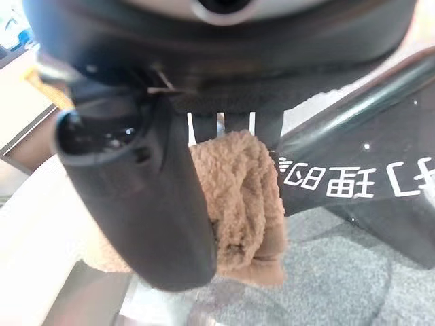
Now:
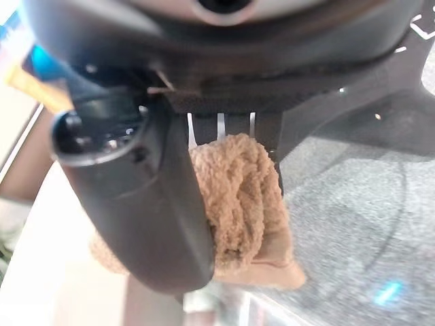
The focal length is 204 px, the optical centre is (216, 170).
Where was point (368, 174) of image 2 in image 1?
[353, 261]
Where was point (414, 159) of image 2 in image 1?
[404, 262]
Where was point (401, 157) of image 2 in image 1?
[392, 254]
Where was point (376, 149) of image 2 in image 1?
[369, 236]
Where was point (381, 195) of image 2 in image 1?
[360, 289]
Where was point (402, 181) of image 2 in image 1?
[386, 282]
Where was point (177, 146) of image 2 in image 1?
on the gripper
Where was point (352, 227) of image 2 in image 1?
[321, 313]
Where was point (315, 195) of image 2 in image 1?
[295, 263]
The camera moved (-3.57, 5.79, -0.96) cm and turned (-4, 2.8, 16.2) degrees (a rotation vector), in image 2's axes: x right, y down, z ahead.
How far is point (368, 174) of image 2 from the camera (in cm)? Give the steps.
Match in image 1: (353, 261)
Lens distortion: small
Corrected for the turn = (353, 261) rotated by (4, -2.8, -16.2) degrees = (353, 204)
Shift in y = 204 - 174 = 30 px
Pixels from centre = 204 - 170 = 34 px
Depth = (focal length · move down - pixels from centre · move ahead) / shift = (204 · 5.79 - 34 · (-0.96)) / 30 = (1181.16 - (-32.64)) / 30 = 1213.8 / 30 = 40.5 cm
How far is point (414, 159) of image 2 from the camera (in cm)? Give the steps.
Match in image 1: (404, 262)
Lens distortion: small
Corrected for the turn = (404, 262) rotated by (4, -2.8, -16.2) degrees = (398, 191)
Shift in y = 191 - 159 = 32 px
Pixels from centre = 191 - 170 = 21 px
Depth = (focal length · move down - pixels from centre · move ahead) / shift = (204 · 5.79 - 21 · (-0.96)) / 32 = (1181.16 - (-20.16)) / 32 = 1201.32 / 32 = 37.5 cm
